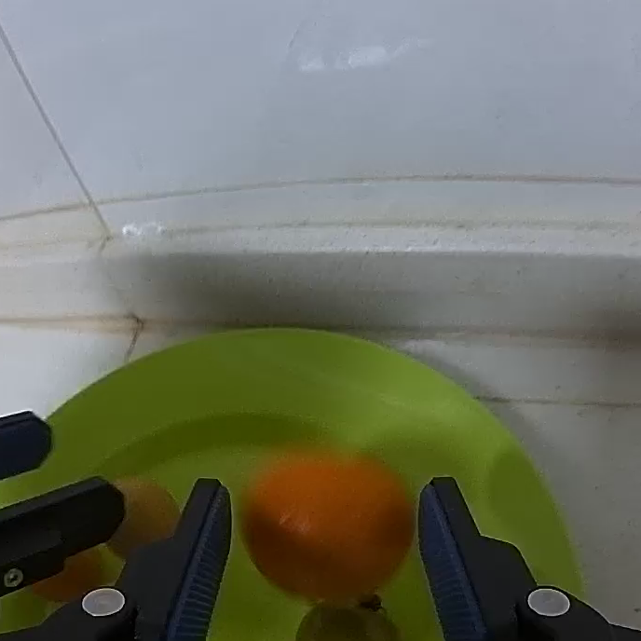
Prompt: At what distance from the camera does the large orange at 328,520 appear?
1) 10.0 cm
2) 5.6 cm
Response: 1) 10.0 cm

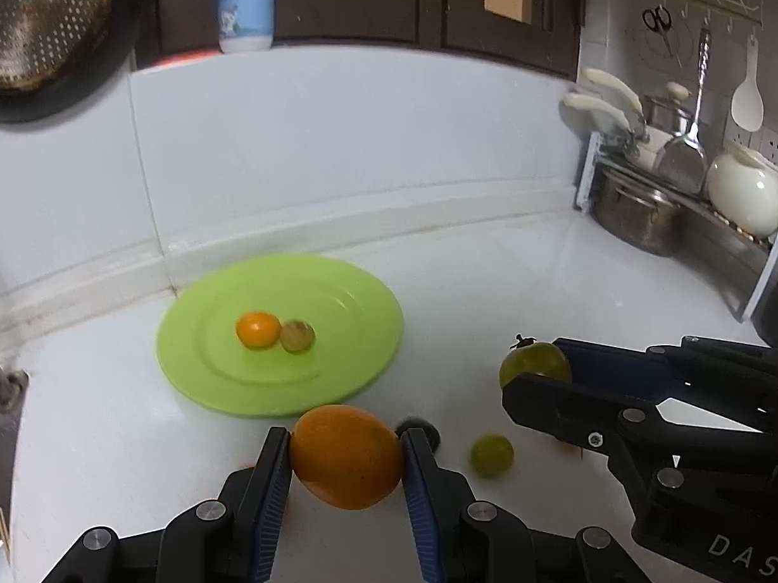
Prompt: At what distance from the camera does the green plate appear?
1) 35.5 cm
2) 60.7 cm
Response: 1) 35.5 cm

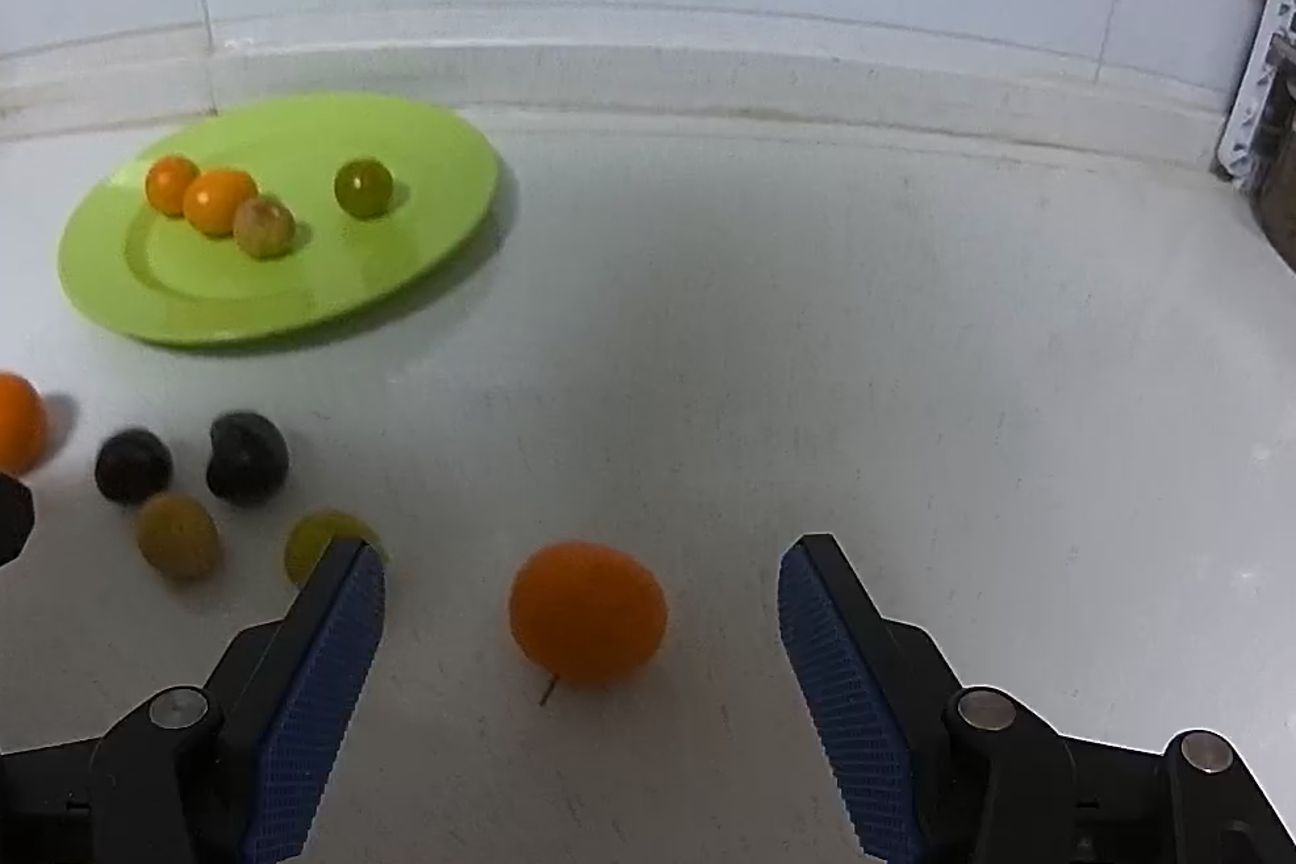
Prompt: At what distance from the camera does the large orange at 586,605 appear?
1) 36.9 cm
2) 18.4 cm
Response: 2) 18.4 cm

